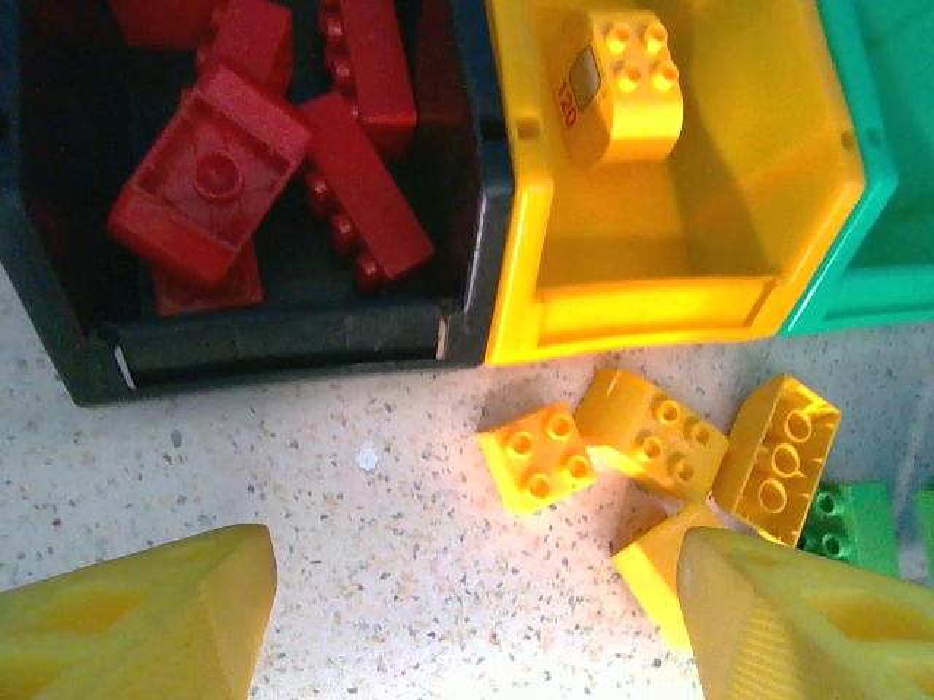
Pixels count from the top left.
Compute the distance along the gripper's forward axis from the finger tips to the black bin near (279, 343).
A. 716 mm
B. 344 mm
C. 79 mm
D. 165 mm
C
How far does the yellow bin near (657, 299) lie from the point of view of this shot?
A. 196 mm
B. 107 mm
A
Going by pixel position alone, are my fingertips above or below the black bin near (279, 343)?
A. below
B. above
A
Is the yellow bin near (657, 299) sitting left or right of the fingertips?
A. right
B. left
A
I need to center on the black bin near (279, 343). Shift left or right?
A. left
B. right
A
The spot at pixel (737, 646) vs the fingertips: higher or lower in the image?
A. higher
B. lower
B
